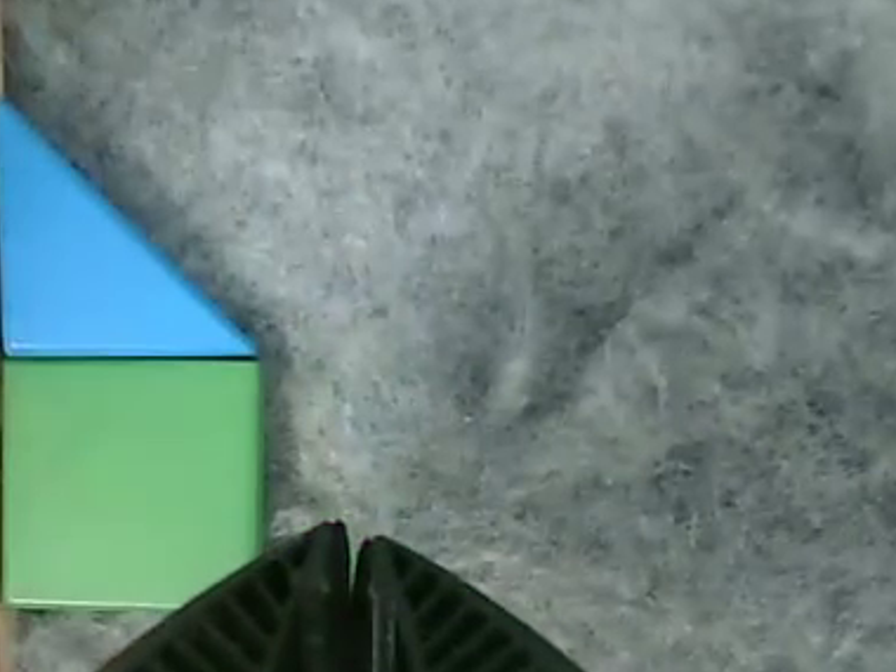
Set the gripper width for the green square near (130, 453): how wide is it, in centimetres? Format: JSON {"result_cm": 3.6}
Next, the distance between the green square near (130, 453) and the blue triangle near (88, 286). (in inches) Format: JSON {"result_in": 0.9}
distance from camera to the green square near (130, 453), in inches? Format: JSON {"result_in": 5.8}
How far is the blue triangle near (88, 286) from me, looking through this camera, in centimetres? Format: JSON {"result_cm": 14.7}
